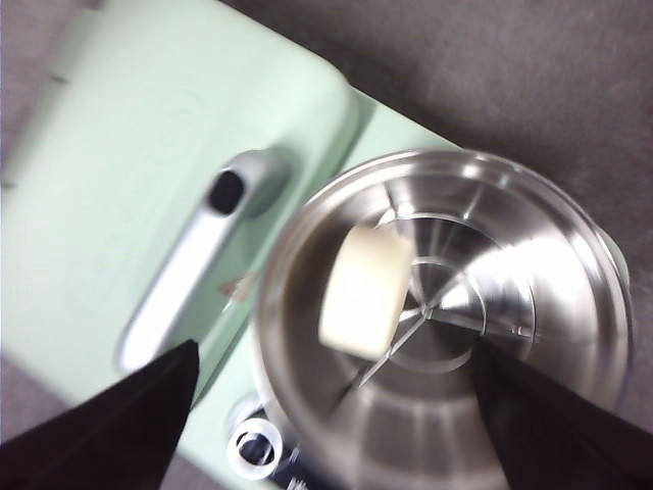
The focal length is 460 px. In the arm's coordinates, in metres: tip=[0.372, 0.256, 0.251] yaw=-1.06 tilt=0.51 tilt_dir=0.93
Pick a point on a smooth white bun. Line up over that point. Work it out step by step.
Smooth white bun: pixel (365, 290)
Going straight down, the gripper lands at: (376, 326)
Offset right in the picture: about -0.004 m
Offset up in the picture: about 0.016 m
Picture right, in the arm's axes = (cos(yaw), sin(yaw)) = (cos(-1.06), sin(-1.06)) = (0.489, -0.872)
Picture up, in the arm's axes = (-sin(yaw), cos(yaw)) = (0.872, 0.489)
Move = offset right * picture right + offset up * picture up = -0.004 * (0.489, -0.872) + 0.016 * (0.872, 0.489) = (0.012, 0.011) m
New position = tip + move = (0.372, 0.256) + (0.012, 0.011) = (0.384, 0.267) m
Length of the move = sqrt(0.012^2 + 0.011^2) = 0.016 m
Lined up to begin with (within 0.02 m)? 0.016 < 0.02, so yes
